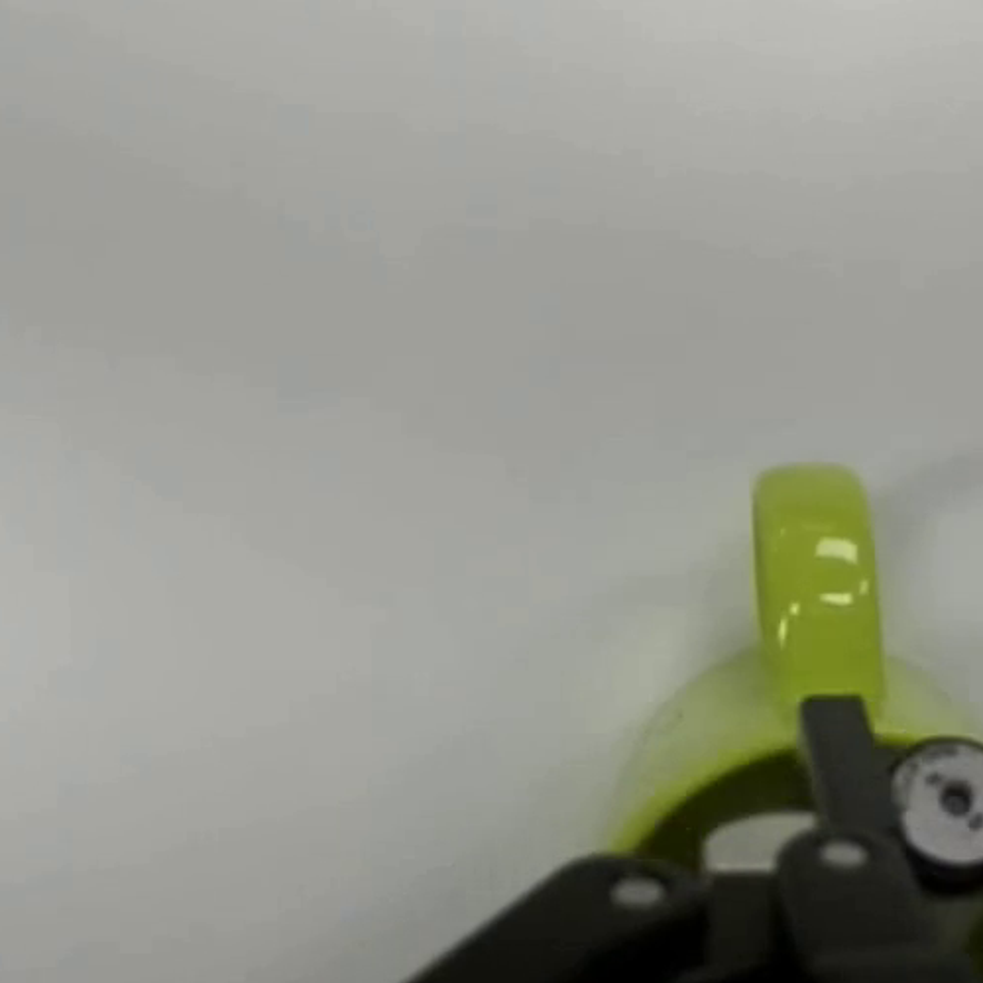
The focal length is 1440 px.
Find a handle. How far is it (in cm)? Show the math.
Pixel: (812, 502)
Endpoints: (755, 595), (876, 584)
Size in pixels = sqrt((876 - 755)**2 + (595 - 584)**2) = 121 px
True size ~ 2.0 cm
Distance = focal length * true size / size in pixels = 1440 * 2.0 / 121 = 23.8 cm
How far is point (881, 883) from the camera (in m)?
0.12
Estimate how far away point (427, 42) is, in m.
0.28
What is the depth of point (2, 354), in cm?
29.0
